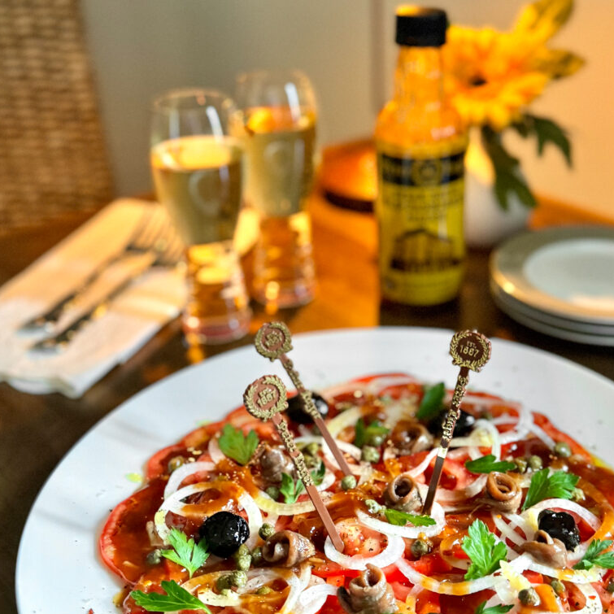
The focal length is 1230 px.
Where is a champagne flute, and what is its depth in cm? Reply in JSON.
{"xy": [202, 206], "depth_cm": 71.3}
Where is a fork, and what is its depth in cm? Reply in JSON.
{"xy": [134, 245], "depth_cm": 84.6}
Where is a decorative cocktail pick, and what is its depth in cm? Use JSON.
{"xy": [467, 361], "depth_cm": 56.7}
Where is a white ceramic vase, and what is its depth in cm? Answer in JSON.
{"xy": [485, 202], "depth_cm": 82.5}
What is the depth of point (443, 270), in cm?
76.1
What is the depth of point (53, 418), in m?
0.693
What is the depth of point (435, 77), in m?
0.706
